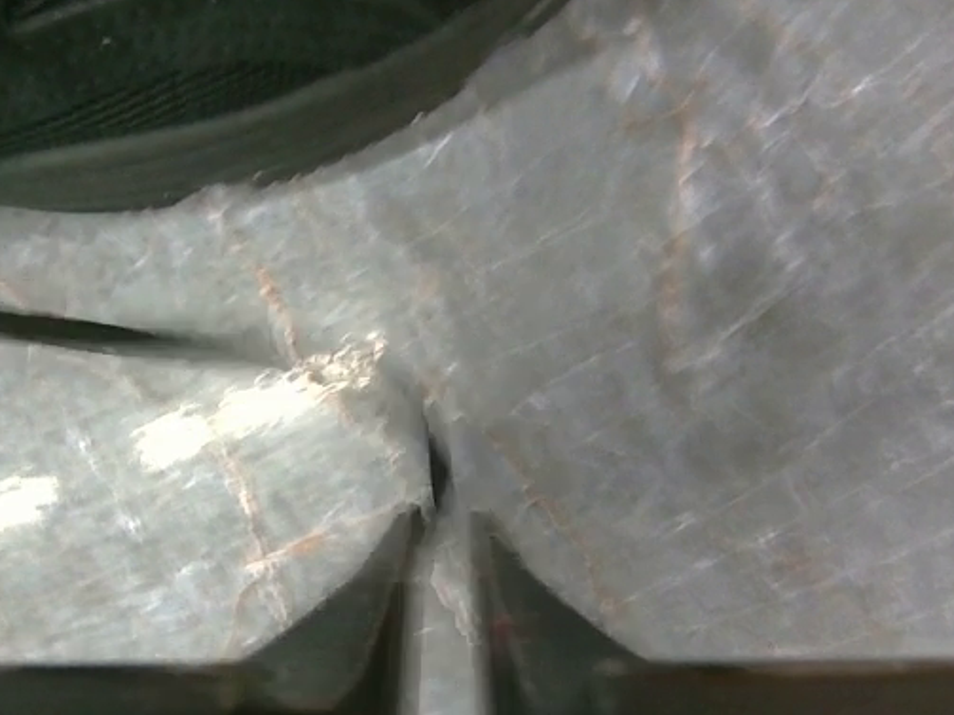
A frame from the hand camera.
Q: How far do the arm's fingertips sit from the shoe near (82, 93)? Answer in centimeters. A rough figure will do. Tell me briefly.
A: Distance from the fingertips to the shoe near (82, 93): 10 centimetres.
